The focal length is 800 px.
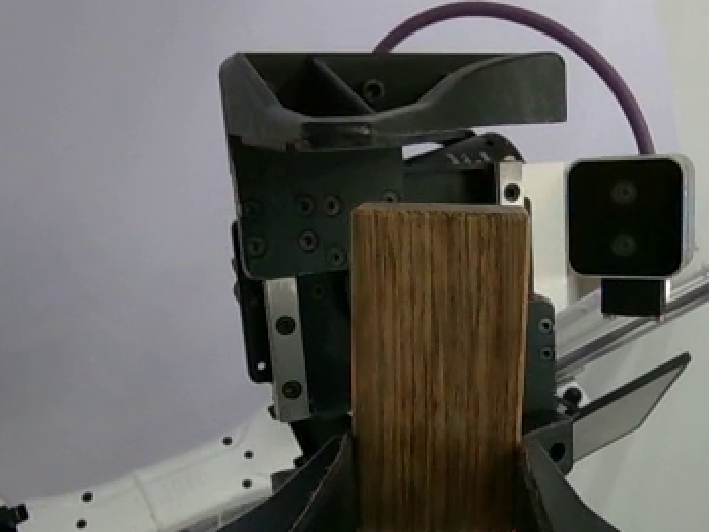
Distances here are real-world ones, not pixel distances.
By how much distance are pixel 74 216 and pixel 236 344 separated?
20.2 cm

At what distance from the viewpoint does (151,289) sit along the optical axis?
0.82 m

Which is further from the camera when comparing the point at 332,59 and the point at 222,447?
the point at 222,447

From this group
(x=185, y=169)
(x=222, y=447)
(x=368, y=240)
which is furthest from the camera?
(x=185, y=169)

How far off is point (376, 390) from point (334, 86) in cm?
10.0

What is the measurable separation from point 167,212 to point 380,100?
1.943 feet

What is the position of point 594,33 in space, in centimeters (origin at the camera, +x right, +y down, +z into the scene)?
(26.4, -25.5, 87.6)

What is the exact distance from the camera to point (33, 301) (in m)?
0.79

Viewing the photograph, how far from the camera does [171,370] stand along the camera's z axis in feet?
2.79

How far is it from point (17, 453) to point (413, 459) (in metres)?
0.81

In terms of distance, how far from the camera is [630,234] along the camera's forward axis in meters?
0.27

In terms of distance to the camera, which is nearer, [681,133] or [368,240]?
[368,240]

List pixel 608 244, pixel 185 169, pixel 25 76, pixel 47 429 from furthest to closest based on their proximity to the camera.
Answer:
pixel 47 429 → pixel 185 169 → pixel 25 76 → pixel 608 244

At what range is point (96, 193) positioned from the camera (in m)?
0.77

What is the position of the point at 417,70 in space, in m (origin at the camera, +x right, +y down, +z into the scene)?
(0.019, -0.056, 0.236)

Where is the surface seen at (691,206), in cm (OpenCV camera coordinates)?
(11.9, -2.2, 27.2)

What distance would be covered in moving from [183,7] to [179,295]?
26.9 cm

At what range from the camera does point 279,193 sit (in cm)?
23.6

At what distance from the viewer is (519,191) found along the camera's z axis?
26.8 centimetres

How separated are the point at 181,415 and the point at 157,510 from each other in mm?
305

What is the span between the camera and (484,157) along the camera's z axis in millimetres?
267

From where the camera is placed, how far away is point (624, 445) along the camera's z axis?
3.856 feet
